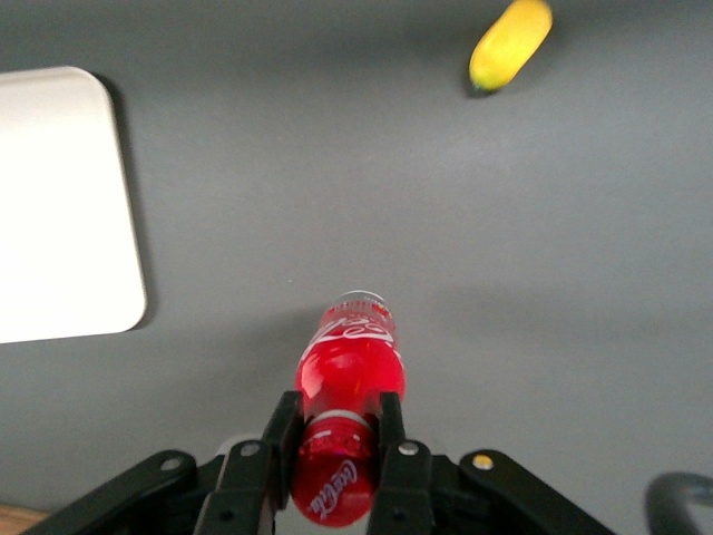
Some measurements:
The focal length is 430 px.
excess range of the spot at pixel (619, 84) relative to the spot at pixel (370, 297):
0.148 metres.
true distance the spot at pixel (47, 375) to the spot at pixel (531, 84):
0.592 metres.
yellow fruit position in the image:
(509, 42)
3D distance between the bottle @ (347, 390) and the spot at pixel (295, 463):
0.035 metres.
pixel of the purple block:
No purple block in this image.
